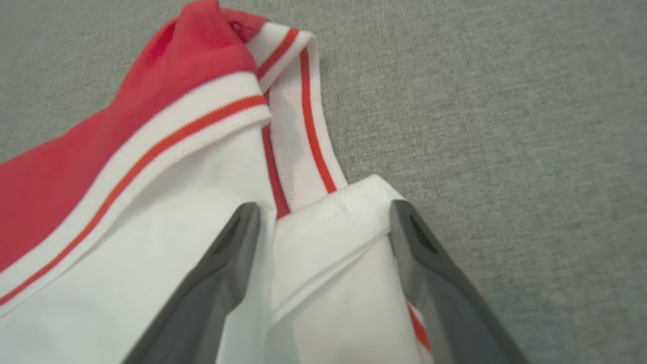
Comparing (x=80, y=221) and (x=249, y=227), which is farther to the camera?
(x=80, y=221)

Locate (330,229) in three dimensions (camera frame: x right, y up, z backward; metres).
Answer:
(0.002, -0.015, -0.103)

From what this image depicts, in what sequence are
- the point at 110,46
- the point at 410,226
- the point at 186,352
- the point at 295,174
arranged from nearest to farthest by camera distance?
the point at 186,352 → the point at 410,226 → the point at 295,174 → the point at 110,46

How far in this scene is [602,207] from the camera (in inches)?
3.80

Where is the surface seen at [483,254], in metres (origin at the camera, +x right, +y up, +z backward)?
(0.048, -0.022, -0.099)

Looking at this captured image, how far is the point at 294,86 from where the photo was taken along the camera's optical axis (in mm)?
127

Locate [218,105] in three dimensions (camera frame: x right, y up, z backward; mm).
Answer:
(-31, 22, -94)

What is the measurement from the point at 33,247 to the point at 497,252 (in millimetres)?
171

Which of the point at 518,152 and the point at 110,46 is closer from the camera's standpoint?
the point at 518,152

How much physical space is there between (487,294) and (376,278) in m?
0.032

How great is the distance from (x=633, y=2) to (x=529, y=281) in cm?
10.6

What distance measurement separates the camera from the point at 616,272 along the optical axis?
91mm

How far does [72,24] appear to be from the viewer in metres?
0.184

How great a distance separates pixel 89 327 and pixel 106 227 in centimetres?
3.5

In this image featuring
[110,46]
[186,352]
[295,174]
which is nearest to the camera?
[186,352]

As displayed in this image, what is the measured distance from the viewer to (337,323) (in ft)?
0.321

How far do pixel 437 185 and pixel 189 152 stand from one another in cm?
7.8

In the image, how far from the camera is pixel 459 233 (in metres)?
0.102

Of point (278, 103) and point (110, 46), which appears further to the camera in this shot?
point (110, 46)

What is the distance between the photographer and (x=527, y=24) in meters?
0.120

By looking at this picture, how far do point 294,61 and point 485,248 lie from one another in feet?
0.312

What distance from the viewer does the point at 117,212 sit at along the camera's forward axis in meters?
0.109

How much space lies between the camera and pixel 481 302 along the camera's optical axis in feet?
0.231
